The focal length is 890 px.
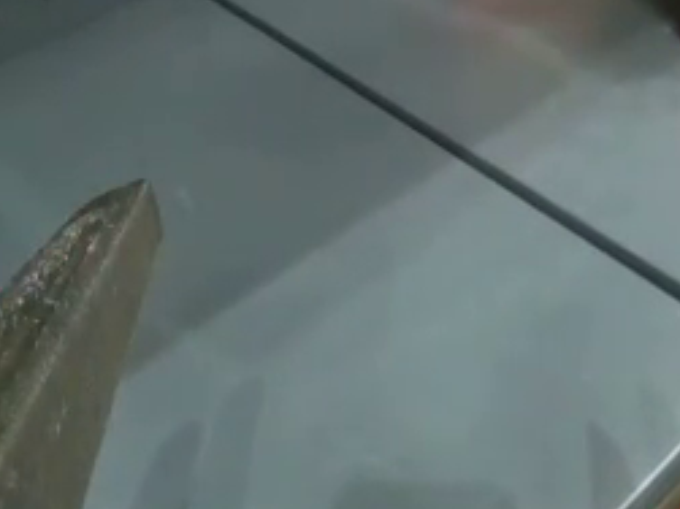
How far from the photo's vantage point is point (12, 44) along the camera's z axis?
13.69 inches

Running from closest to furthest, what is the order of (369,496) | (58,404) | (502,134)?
(58,404)
(369,496)
(502,134)

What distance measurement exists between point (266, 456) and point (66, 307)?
0.125 m

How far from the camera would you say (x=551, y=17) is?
13.02 inches

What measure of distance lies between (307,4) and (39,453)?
10.88 inches

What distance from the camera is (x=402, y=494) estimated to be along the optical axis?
0.208 meters

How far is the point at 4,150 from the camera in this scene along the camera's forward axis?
1.020 ft

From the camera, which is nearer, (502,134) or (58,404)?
(58,404)

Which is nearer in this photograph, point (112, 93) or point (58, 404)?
point (58, 404)

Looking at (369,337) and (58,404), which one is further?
(369,337)

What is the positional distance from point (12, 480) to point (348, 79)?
0.790 ft

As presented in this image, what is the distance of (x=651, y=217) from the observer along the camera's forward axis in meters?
0.261

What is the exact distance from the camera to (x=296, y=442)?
22.0 centimetres

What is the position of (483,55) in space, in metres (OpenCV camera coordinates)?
(0.051, -0.071, 0.316)

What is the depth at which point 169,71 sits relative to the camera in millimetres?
325

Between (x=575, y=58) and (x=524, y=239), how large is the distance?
0.091 metres

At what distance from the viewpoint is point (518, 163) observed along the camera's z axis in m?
0.278

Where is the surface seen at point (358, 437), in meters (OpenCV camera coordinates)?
(0.005, 0.044, 0.219)

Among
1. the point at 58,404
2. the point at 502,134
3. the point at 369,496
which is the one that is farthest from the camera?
the point at 502,134

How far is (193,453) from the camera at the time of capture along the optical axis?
221 mm

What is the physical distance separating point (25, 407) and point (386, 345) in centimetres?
15.2

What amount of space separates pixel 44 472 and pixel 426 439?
13.5cm

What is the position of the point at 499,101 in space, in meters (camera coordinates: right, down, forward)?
(0.054, -0.051, 0.298)
